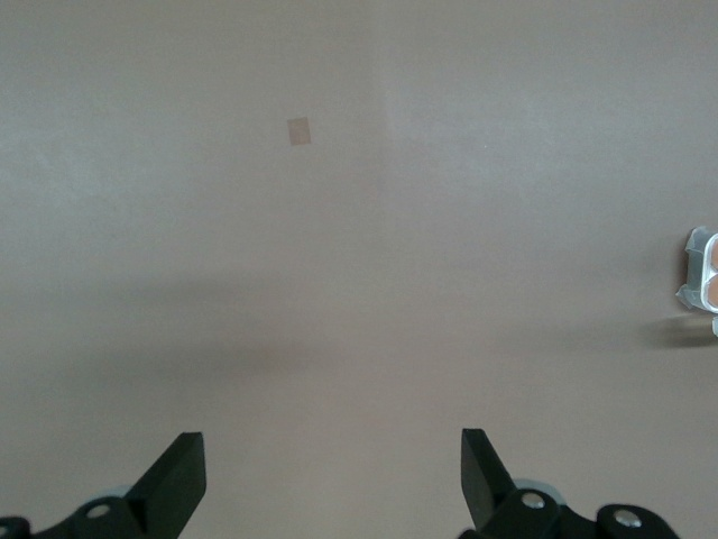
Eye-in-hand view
1. Estimate how far the surface at (81, 412) lies from the surface at (45, 339) in the physical scene. (in centimetres) Write numbers in words.
Ten centimetres.
2. Distance, the surface at (444, 290) to the surface at (689, 376)? (in centimetres) Write numbers in words.
Thirty-five centimetres.
3. checking depth order, the surface at (86, 518) or the surface at (6, 217) nearer the camera?
The surface at (86, 518).
4. distance from the surface at (86, 518) to the surface at (146, 311)? (in centimetres) Write numbers in words.
Forty-seven centimetres.
